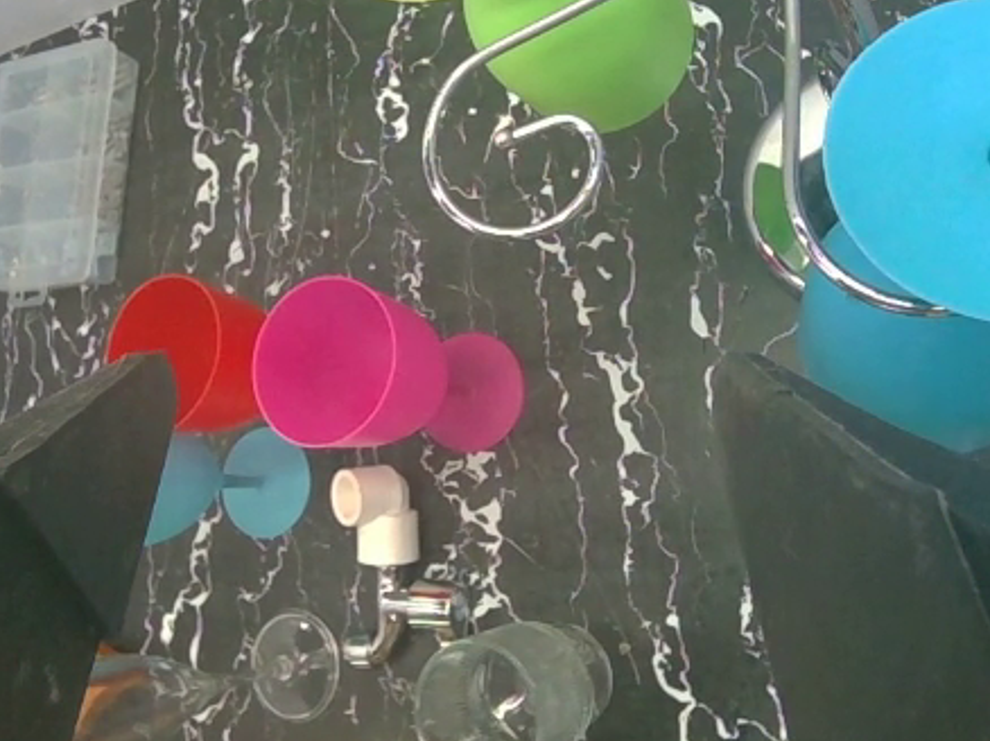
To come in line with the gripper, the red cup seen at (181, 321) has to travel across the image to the right.
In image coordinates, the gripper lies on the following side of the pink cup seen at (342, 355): right.
